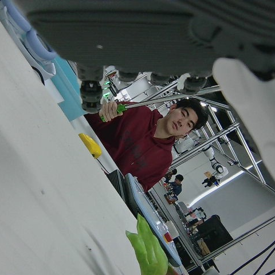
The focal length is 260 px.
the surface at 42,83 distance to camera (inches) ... 23.6
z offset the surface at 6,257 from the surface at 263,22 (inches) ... 5.7
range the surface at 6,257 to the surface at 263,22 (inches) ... 9.1
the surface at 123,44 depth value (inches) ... 3.3
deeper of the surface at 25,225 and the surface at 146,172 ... surface at 146,172
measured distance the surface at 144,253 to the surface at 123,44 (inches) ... 11.8
